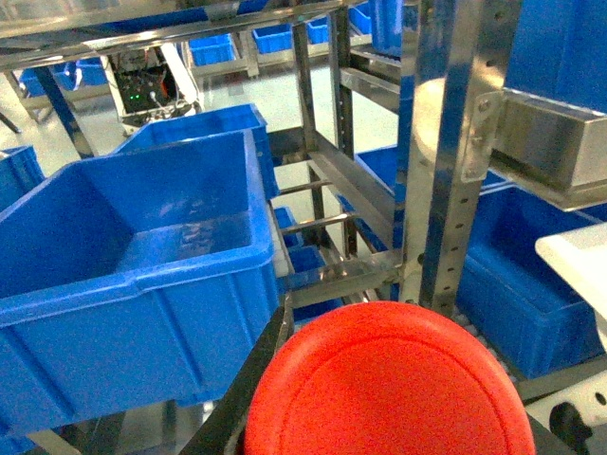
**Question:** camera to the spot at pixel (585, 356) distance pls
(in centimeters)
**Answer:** About 72.6 cm.

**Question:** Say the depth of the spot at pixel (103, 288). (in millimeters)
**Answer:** I'd estimate 305 mm.

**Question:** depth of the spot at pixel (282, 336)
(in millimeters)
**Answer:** I'd say 76 mm.

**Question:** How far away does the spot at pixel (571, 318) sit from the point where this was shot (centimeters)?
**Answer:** 65.3 cm.

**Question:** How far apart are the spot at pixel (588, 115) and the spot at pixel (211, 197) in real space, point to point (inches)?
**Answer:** approx 24.7 in

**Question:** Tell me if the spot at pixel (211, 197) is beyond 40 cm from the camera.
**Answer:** yep

